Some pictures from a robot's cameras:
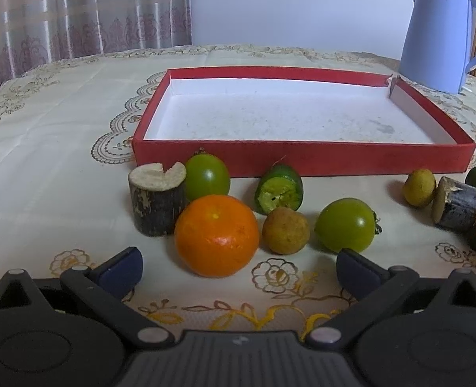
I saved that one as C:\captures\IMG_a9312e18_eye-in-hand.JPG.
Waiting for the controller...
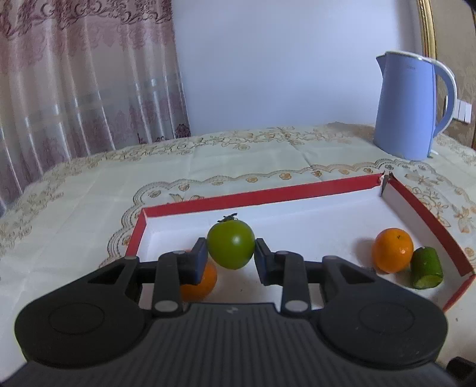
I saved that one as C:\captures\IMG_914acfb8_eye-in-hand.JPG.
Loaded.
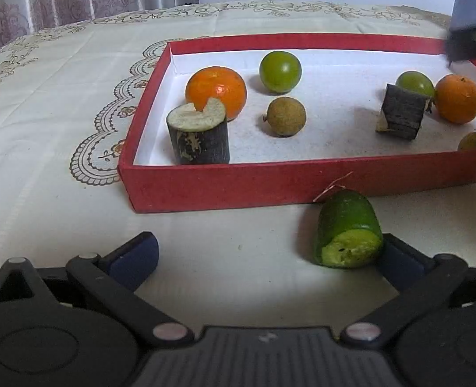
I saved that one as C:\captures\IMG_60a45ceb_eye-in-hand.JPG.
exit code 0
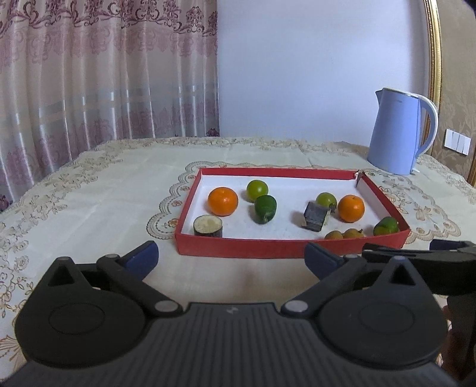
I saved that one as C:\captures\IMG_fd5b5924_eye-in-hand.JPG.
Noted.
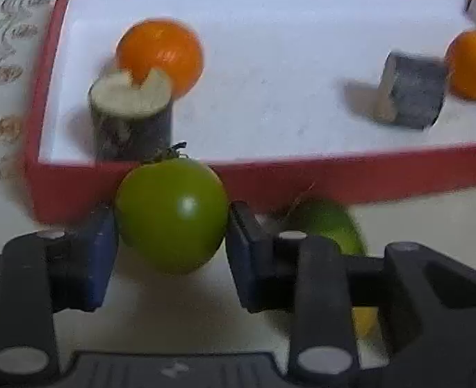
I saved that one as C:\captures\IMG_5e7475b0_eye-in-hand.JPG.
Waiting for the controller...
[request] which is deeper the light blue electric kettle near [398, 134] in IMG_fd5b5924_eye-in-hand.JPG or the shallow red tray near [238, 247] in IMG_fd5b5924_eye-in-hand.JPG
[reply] The light blue electric kettle is further.
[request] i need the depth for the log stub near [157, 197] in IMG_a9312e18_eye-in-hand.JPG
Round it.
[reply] It's roughly 0.16 m from the lens.
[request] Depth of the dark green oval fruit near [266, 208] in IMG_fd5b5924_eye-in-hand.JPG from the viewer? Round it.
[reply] Approximately 0.29 m.
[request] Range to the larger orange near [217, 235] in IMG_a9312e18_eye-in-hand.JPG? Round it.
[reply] Somewhere near 0.14 m.
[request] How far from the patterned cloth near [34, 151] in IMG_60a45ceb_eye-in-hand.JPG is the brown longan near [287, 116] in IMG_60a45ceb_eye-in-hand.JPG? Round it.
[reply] Best guess: 0.20 m.
